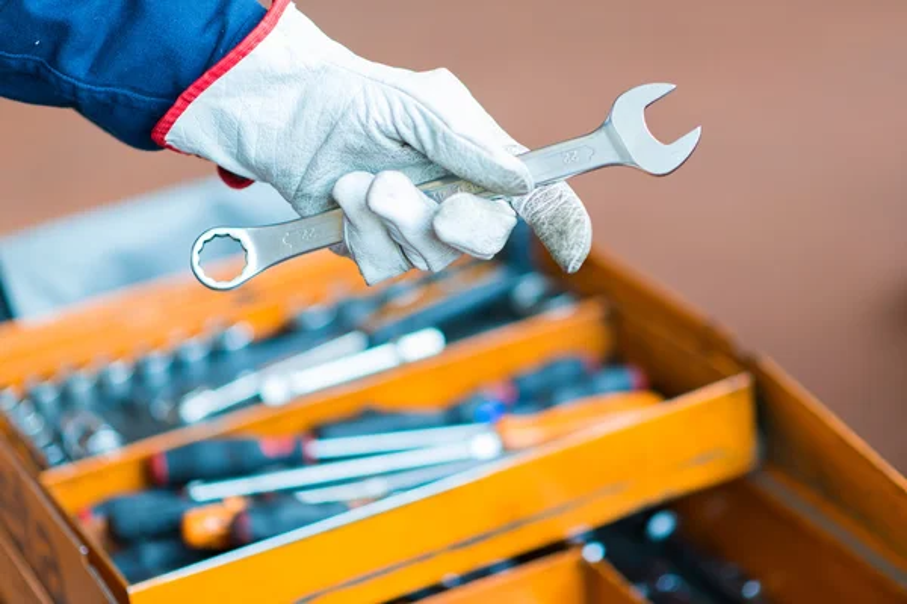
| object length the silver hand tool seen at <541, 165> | 27.2 cm |
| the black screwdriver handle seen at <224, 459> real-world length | 10.0 cm |
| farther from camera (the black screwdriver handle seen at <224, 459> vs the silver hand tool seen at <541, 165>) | The black screwdriver handle |
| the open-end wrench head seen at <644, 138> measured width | 4.7 cm |
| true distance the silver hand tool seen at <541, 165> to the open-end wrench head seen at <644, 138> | 5.5 cm |
